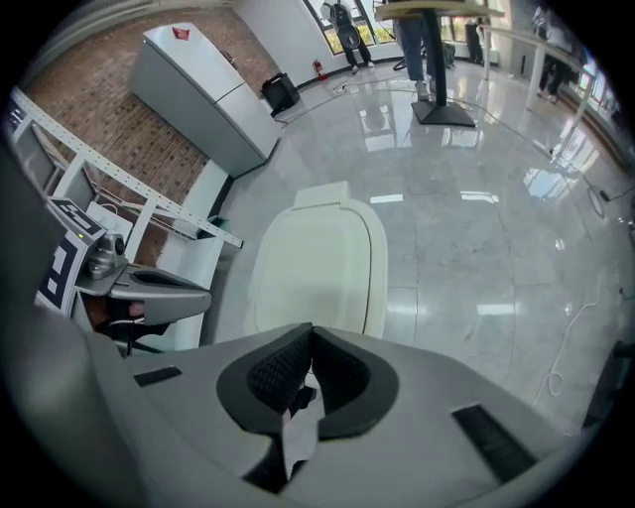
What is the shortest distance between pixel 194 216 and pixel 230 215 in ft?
1.822

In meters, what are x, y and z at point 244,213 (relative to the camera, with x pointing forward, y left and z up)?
(1.067, 0.532, 0.310)

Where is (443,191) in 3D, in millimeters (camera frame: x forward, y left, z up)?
(479, -535, 258)

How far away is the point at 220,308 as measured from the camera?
33.52 inches

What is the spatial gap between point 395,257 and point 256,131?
140.2 centimetres

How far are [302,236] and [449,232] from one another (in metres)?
0.557

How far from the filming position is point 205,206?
1.206m

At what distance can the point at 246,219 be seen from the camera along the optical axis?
40.17 inches

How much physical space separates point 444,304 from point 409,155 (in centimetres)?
70.5

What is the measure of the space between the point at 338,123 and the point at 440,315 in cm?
140.9

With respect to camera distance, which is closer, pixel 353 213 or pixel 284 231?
pixel 353 213

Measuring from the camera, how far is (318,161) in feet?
2.911

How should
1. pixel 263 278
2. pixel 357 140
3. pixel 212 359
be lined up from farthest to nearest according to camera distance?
pixel 357 140, pixel 263 278, pixel 212 359

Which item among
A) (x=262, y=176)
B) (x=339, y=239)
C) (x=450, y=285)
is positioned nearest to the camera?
(x=339, y=239)

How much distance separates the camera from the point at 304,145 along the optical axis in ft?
3.450

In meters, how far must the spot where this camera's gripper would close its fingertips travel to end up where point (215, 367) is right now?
0.066

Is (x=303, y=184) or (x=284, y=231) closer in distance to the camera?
(x=284, y=231)

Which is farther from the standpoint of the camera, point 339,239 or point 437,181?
point 437,181

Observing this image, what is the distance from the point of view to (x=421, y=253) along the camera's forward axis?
1.520 ft

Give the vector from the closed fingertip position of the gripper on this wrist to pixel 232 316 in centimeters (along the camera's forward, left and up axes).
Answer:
(67.4, 47.0, -31.2)

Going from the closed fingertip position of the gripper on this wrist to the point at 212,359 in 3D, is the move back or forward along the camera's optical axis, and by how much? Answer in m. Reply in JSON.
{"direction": "back", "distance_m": 0.049}

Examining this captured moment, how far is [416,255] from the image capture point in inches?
18.48

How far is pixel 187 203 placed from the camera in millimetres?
1065

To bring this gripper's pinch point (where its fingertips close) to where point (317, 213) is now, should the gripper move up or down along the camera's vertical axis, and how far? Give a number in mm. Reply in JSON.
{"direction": "up", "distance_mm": 113}

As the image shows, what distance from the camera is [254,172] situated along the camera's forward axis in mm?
1264

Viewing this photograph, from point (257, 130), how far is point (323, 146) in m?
0.625

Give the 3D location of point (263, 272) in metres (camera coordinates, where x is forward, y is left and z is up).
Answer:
(0.220, 0.077, -0.028)
